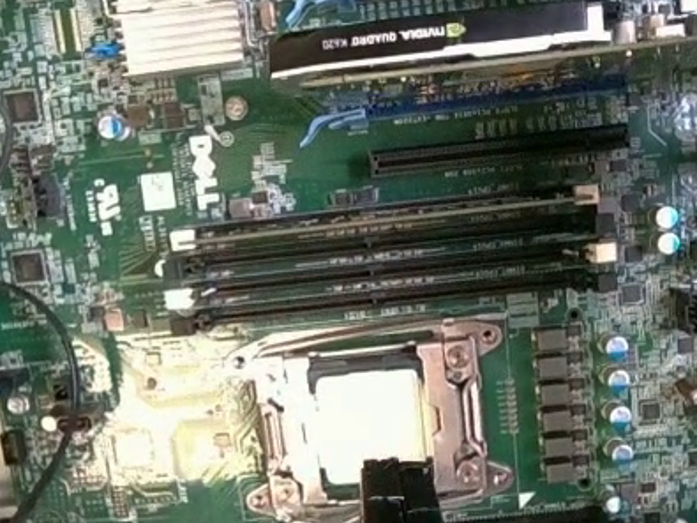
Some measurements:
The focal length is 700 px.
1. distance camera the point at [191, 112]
around 25.2 cm
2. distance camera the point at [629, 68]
around 20.5 cm
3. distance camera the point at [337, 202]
around 25.5 cm
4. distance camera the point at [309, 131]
around 23.7 cm
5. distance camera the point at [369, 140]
around 25.2 cm
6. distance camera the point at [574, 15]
around 17.8 cm
